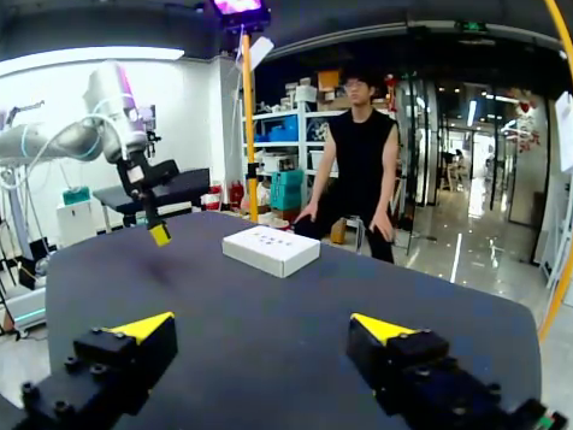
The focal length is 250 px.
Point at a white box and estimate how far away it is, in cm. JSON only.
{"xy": [275, 252], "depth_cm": 55.4}
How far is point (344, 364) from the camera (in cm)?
28.6
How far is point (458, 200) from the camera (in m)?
4.19
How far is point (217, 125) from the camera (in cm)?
370.1
